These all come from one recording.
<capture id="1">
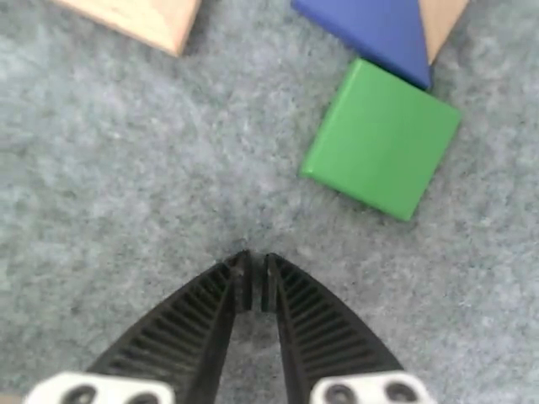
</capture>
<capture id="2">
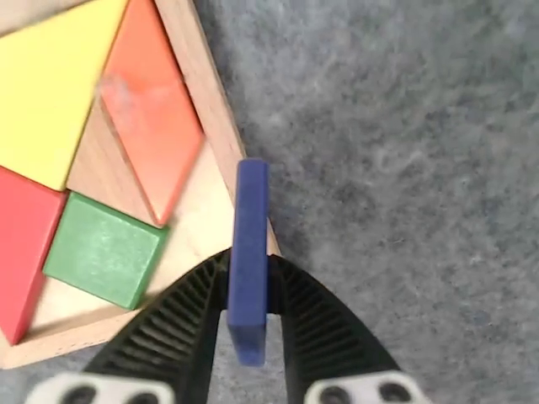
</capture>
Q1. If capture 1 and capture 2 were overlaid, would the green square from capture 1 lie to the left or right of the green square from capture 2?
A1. Right.

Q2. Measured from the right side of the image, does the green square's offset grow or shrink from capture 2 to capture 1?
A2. Shrink.

